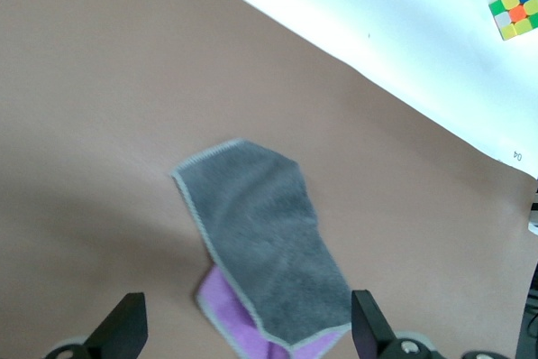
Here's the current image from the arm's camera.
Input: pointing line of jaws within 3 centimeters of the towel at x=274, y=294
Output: no
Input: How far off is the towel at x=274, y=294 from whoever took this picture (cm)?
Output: 31.0 centimeters
